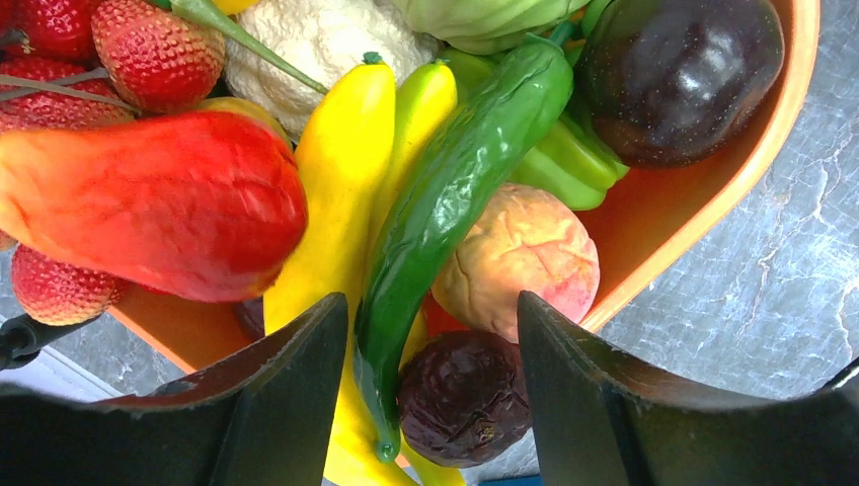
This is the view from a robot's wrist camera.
**Question:** what's the forward distance to the vegetable at [678, 68] from the fingertips along the approach axis
In inches, please.
**Answer:** 1.6 in from the fingertips.

**Question:** Is the vegetable at [678, 68] left or right of the gripper, and by how much, in inches?
**Answer:** 2.9 in to the right or so.

